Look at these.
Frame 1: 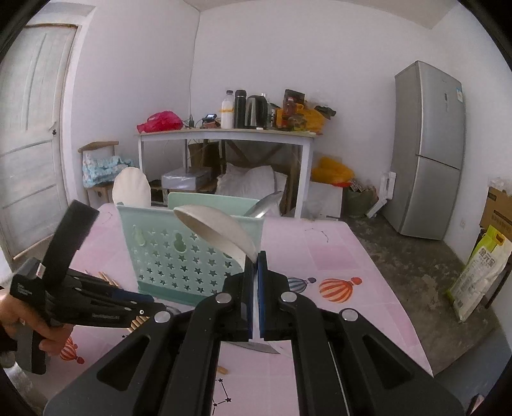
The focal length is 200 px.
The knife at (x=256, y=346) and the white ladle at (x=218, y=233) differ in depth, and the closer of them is the white ladle.
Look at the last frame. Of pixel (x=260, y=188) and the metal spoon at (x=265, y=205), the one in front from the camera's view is the metal spoon at (x=265, y=205).
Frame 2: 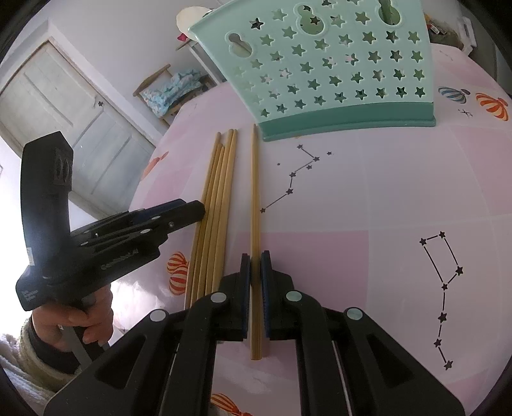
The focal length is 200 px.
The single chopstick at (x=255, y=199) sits 17.2cm from the camera.
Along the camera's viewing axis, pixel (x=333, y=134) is 17.3cm out.
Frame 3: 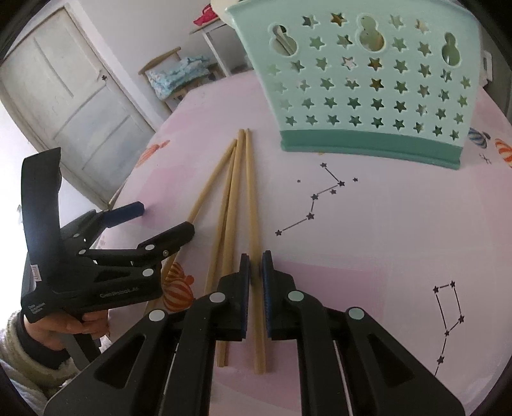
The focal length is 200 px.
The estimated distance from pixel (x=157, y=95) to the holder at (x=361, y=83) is 146.5cm.
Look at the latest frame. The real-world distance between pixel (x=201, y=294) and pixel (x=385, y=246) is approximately 13.3cm.
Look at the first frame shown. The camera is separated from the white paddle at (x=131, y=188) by 23.3cm.
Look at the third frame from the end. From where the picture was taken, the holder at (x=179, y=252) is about 21.3cm away.
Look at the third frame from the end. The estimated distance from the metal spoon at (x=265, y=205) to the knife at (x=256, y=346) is 16.8cm.
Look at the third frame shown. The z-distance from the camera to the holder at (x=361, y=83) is 10.0cm.
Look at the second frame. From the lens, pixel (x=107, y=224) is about 14.6cm away.
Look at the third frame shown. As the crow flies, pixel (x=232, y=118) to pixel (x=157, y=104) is 141.3cm.
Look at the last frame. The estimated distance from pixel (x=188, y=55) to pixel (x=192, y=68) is 45.6cm.
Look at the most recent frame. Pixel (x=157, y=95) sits 110.9cm from the camera.
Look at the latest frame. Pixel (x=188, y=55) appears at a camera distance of 120.5cm.
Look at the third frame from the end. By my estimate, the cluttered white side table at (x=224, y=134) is 93.9cm from the camera.
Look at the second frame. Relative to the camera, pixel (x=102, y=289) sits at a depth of 11.1cm.
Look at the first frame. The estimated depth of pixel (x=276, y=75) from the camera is 182.8cm.
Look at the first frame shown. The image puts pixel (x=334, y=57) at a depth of 153.8cm.
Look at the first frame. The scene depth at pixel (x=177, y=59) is 178.7cm.
